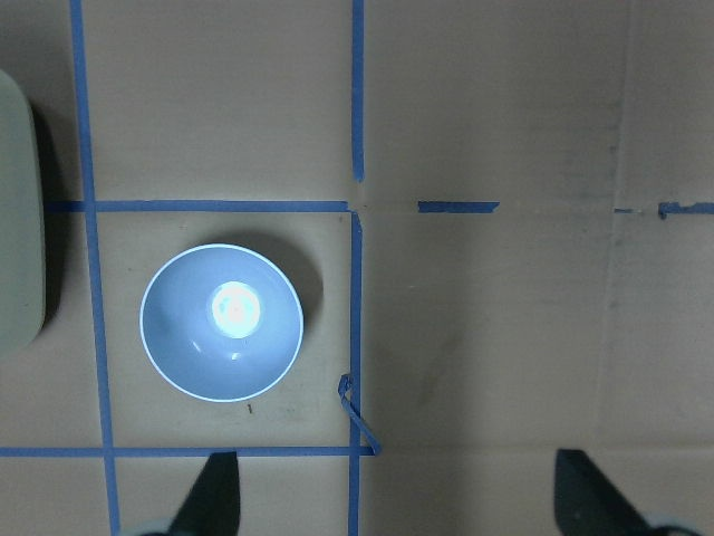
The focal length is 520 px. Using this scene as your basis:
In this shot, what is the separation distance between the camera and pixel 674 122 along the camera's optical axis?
448 millimetres

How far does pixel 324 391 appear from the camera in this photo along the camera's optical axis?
0.49 metres

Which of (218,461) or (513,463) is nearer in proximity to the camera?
(218,461)

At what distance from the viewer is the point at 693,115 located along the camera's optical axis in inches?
17.58

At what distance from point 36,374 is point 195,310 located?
16.7 centimetres

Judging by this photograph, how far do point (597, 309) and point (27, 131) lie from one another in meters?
0.51

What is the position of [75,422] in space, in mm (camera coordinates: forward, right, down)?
(491, -274, 147)

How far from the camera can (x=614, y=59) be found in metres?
0.43

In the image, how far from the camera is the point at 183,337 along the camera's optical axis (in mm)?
455

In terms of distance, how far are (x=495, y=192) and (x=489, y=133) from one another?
0.05 m

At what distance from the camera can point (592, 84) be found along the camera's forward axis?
0.44 meters

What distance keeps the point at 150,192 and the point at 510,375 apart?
365mm

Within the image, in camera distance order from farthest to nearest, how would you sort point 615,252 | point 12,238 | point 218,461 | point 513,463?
1. point 513,463
2. point 615,252
3. point 12,238
4. point 218,461

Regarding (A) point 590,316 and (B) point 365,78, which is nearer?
(B) point 365,78

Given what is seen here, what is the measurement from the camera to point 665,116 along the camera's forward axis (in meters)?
0.45

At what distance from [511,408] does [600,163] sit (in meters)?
0.24

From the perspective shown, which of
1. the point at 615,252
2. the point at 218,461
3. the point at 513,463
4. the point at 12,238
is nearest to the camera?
the point at 218,461

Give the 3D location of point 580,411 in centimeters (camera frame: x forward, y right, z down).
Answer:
(50.1, 20.6, 13.9)

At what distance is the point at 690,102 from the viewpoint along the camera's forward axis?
44.4 centimetres

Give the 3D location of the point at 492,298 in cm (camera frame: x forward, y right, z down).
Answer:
(47.6, 11.5, 2.9)

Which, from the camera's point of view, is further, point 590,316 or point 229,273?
point 590,316

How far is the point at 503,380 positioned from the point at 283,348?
20.8 cm

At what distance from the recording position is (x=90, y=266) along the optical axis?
0.46 m
